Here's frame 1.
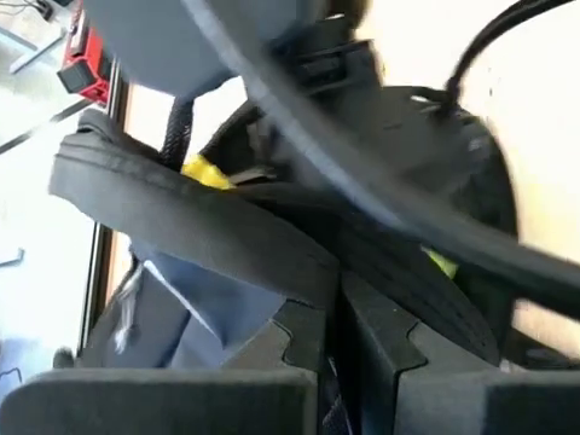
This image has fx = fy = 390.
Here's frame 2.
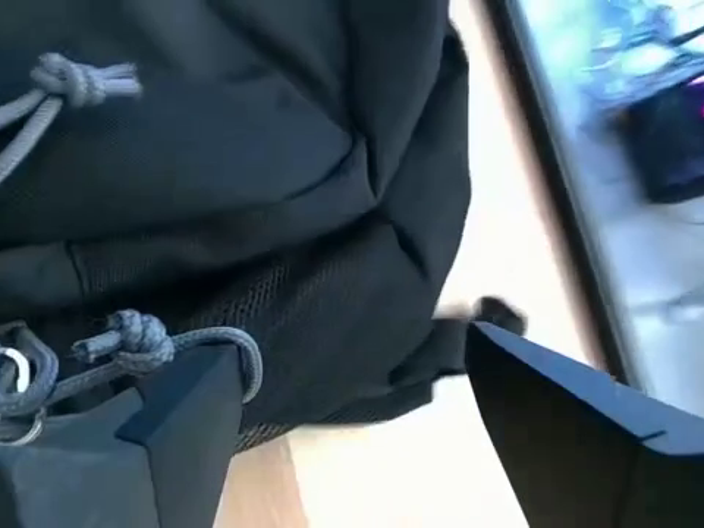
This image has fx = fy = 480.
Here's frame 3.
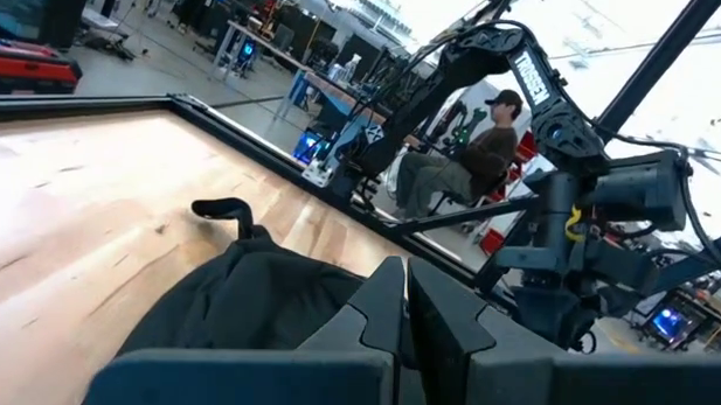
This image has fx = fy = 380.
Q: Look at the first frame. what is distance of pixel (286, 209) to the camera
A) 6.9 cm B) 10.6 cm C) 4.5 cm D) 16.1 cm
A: B) 10.6 cm
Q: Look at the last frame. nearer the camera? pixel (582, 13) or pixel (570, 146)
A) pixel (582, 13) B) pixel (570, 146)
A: B) pixel (570, 146)
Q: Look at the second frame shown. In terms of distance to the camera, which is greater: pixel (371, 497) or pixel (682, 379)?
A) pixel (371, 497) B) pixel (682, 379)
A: B) pixel (682, 379)
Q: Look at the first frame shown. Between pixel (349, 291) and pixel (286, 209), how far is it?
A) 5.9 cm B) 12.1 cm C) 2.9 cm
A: C) 2.9 cm
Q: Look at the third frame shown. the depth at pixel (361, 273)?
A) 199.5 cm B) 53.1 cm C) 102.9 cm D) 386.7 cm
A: B) 53.1 cm
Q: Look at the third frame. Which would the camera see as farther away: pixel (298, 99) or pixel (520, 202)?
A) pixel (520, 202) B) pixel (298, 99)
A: B) pixel (298, 99)
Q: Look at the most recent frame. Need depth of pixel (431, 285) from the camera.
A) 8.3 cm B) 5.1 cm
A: A) 8.3 cm
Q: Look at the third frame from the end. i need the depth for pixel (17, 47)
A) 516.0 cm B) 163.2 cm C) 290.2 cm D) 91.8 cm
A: C) 290.2 cm
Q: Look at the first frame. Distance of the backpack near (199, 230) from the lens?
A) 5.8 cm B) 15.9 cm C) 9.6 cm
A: C) 9.6 cm
